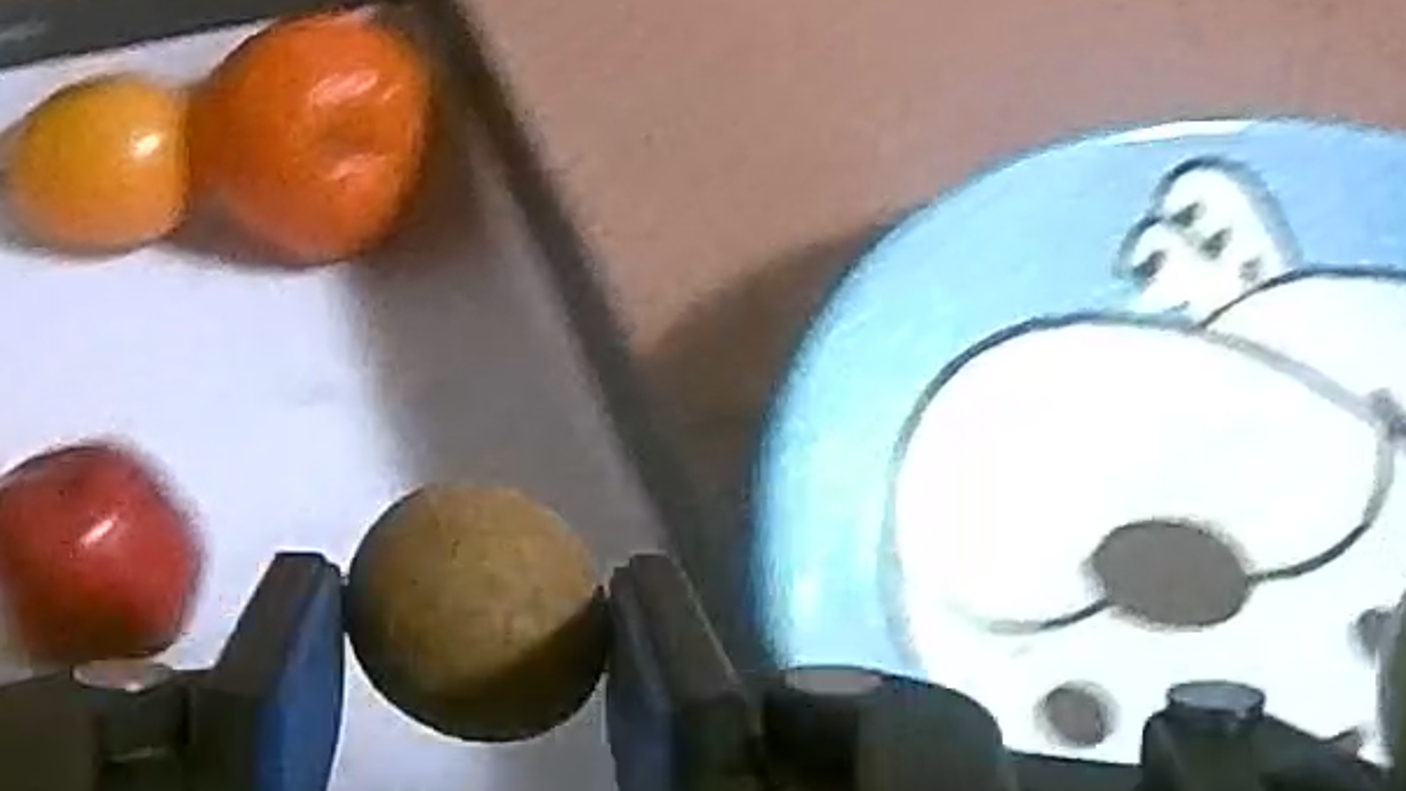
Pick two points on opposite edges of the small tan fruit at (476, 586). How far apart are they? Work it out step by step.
True size ~ 2.2 cm
Edge pixels: (476, 486), (476, 738)
Size in pixels = 738 - 486 = 252 px
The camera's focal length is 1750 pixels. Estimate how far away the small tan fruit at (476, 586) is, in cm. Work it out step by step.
Depth = focal length * true size / size in pixels = 1750 * 2.2 / 252 = 15.3 cm
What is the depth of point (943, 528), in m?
0.250
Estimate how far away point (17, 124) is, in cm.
31.5
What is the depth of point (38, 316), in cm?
29.6
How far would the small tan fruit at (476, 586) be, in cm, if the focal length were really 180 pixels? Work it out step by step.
Depth = focal length * true size / size in pixels = 180 * 2.2 / 252 = 1.6 cm
